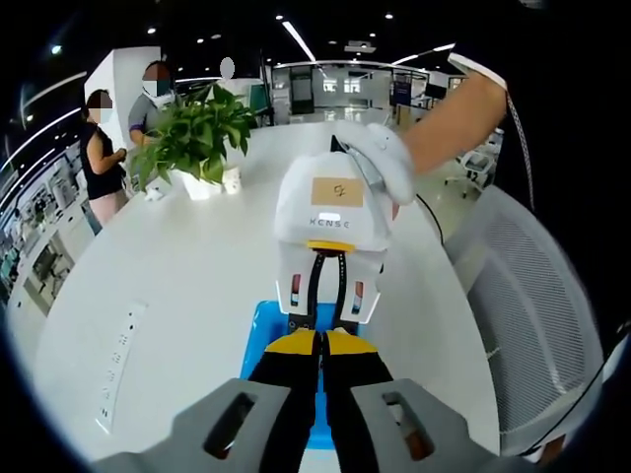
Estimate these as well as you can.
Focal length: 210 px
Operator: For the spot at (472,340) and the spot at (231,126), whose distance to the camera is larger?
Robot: The spot at (231,126).
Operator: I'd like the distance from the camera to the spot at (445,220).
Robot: 162.8 cm.
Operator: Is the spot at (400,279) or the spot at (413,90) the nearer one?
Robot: The spot at (400,279).
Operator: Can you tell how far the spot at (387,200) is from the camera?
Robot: 12.1 cm.
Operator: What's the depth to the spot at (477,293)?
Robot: 28.9 cm.
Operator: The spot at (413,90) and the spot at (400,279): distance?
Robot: 629.2 cm.
